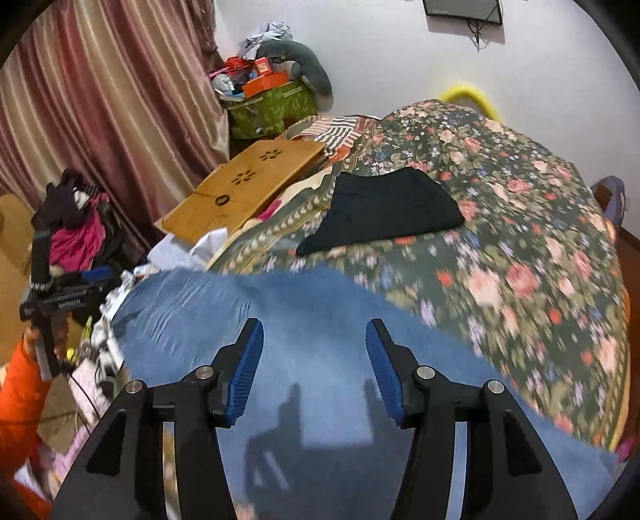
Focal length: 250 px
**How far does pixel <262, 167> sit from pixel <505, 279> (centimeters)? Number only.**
71.1

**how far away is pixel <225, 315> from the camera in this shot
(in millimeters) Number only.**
278

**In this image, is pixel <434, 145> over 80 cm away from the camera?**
nope

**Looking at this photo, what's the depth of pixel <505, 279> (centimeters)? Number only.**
24.9

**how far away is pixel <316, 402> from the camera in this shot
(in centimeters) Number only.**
18.5

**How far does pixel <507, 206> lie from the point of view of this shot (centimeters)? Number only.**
33.6

